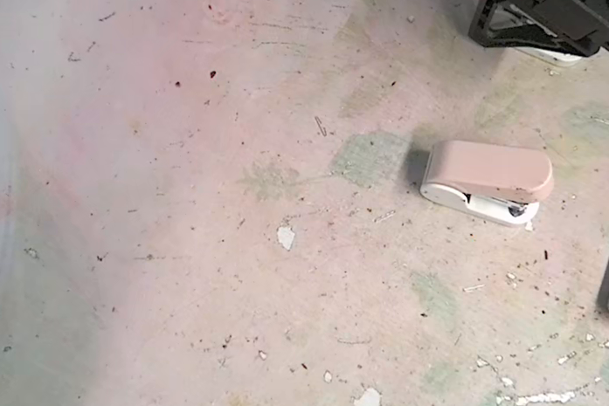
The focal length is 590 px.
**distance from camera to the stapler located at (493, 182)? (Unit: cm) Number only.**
29.3

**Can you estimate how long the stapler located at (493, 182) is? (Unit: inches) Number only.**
2.5

